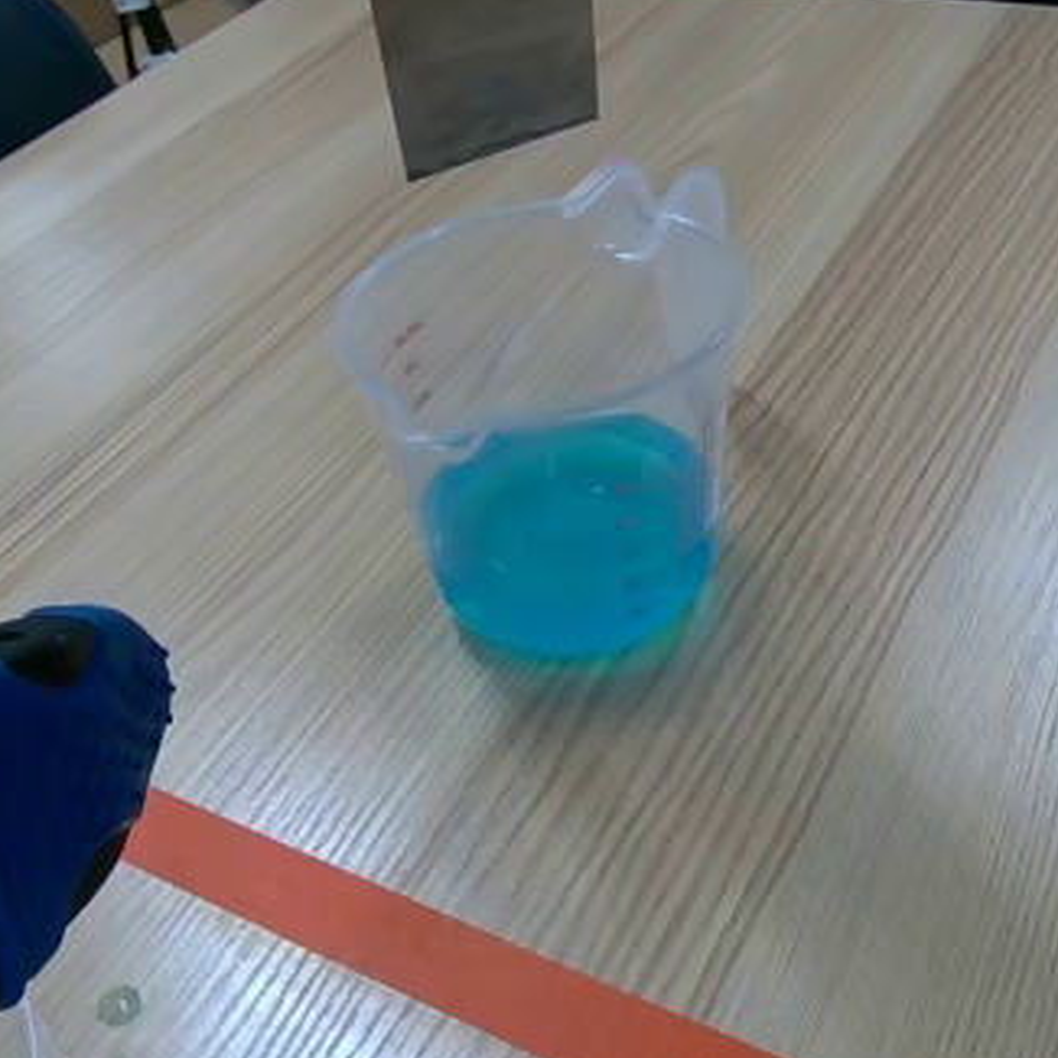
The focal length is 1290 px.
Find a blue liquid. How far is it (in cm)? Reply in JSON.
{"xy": [574, 532], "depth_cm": 29.1}
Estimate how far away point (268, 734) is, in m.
0.323
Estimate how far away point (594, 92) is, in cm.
26.7
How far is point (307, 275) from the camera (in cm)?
48.5
